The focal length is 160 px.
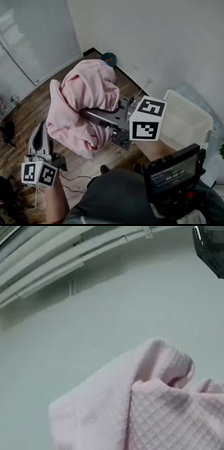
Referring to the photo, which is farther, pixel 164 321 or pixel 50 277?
pixel 50 277

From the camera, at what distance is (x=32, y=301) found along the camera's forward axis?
6.767 ft

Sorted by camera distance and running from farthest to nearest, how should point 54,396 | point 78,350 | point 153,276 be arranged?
point 153,276, point 78,350, point 54,396

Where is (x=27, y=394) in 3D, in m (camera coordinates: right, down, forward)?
(-0.742, 0.496, 1.249)

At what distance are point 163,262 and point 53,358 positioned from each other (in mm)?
1376

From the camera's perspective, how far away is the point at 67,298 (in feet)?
5.935

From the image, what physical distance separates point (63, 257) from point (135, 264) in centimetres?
70.9

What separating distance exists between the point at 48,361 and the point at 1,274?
1124mm

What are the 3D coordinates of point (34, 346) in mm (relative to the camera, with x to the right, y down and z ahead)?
(-787, 60, 1565)

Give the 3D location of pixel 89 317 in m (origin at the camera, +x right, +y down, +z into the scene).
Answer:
(-0.195, -0.187, 1.537)

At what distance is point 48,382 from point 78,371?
292mm

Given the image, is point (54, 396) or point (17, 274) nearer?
point (54, 396)

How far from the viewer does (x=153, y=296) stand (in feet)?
4.794

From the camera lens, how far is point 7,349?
5.606 feet

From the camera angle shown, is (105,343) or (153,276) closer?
(105,343)

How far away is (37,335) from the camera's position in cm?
163.9

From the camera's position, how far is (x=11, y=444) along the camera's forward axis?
3.234 ft

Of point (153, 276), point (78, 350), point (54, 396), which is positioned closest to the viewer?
point (54, 396)

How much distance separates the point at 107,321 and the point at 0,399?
4.381 feet

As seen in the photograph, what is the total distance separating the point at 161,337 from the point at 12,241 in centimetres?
155.0

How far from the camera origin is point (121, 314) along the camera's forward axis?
1.449 m

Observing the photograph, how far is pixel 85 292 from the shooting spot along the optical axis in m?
1.767

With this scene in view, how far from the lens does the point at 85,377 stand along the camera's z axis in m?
1.207
